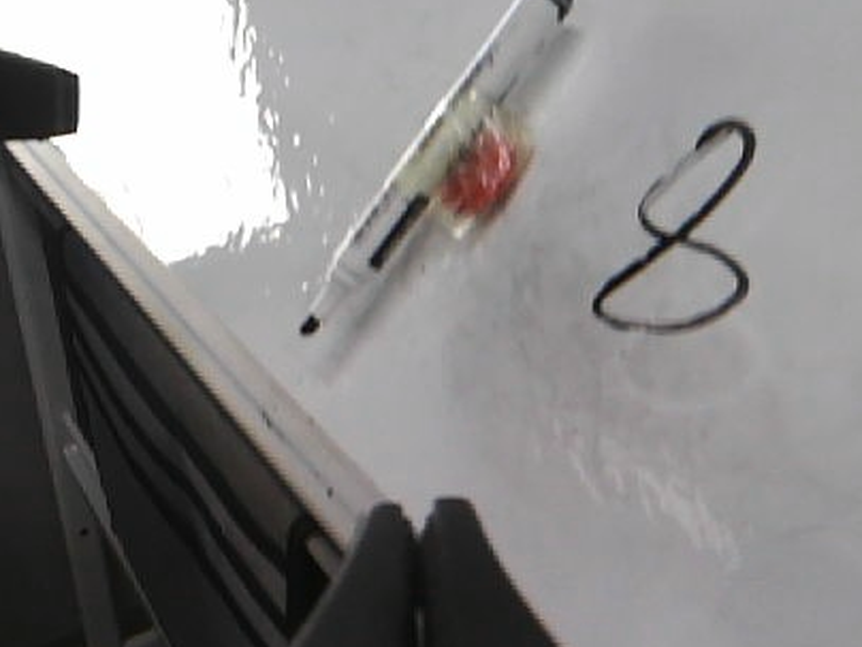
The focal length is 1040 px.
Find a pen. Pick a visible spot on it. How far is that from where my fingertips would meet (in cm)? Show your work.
Where the fingertips would meet: at (422, 577), depth ≈ 11.7 cm
Pen: at (538, 11), depth ≈ 34.4 cm
Forward = object depth - fingertip depth = 34.4 - 11.7 = 22.7 cm
Right of the fingertips ≈ 4.0 cm
Down from the fingertips ≈ -12.4 cm
Total distance = sqrt(forward^2 + right^2 + down^2) = sqrt(22.7^2 + 4.0^2 + (-12.4)^2) = 26.2 cm
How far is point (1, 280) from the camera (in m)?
1.00
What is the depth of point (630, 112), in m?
0.31
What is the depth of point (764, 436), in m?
0.25
